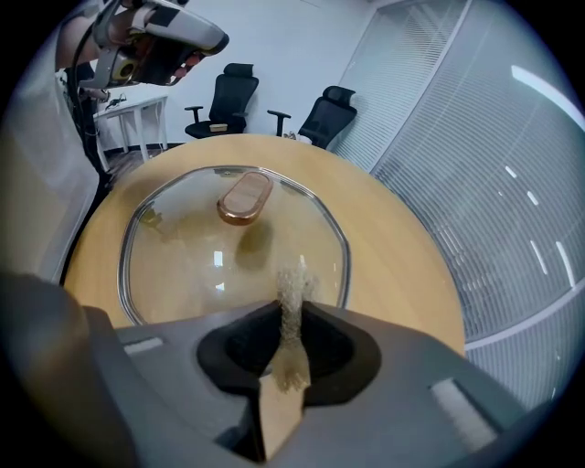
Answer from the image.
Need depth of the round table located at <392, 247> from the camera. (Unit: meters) around 0.285 meters
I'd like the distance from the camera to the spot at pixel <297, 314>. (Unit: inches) around 3.9 inches
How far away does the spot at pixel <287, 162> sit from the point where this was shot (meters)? around 0.351 meters
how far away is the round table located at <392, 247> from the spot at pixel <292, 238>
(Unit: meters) around 0.250 meters
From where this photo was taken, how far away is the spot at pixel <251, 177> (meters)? around 0.134 meters
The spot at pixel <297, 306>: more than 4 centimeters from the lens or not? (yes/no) yes
